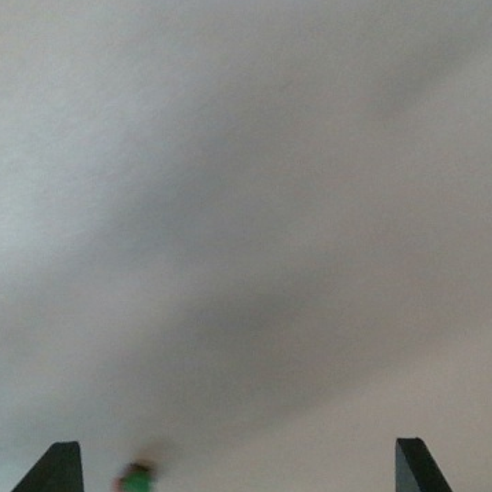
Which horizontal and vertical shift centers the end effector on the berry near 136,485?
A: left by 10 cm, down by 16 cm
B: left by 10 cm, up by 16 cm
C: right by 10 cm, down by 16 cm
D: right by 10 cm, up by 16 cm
A: left by 10 cm, down by 16 cm
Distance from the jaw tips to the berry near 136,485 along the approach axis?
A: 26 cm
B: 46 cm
A: 26 cm
